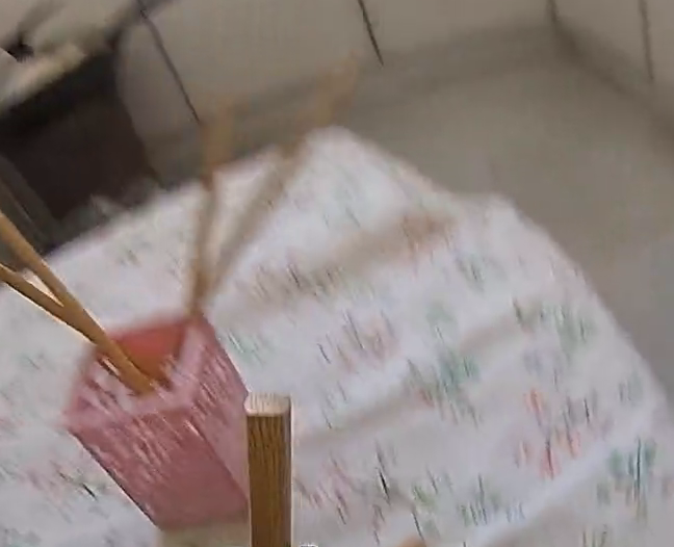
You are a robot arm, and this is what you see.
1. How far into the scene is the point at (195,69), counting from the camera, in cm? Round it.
It's roughly 126 centimeters from the lens.
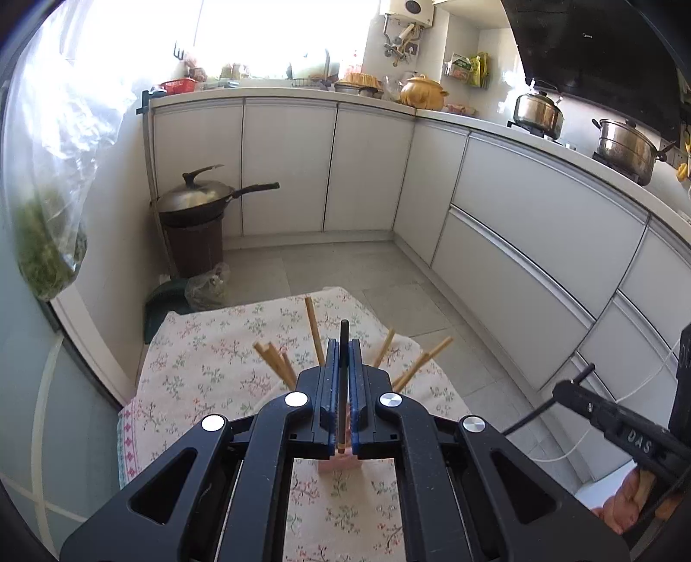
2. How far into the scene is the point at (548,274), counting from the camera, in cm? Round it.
It's roughly 62 centimeters from the lens.
